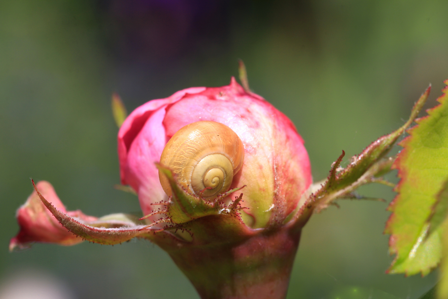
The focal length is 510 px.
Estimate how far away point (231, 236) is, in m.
0.087
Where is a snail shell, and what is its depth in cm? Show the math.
Location: (202, 159)
Edges: (158, 176), (242, 142)
Size in the image = sqrt((242 - 158)^2 + (176 - 142)^2) = 91 px
True size ≈ 1.4 cm
Depth = focal length * true size / size in the image = 510 * 1.4 / 91 = 7.8 cm
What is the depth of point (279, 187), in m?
0.089
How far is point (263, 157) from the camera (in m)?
0.088
